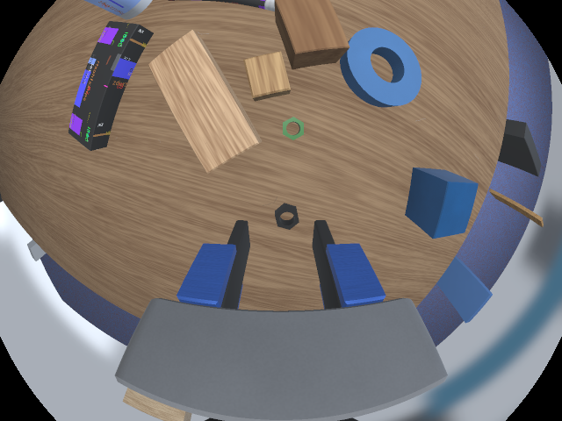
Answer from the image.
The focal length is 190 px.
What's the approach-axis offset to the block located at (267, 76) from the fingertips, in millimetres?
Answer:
26 millimetres
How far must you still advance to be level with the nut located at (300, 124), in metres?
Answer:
0.034 metres
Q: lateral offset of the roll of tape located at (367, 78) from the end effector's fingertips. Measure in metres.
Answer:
0.064 metres right
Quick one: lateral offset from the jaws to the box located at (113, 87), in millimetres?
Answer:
155 millimetres left
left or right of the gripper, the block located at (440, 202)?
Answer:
right
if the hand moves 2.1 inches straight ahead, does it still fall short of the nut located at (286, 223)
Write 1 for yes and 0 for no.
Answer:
0
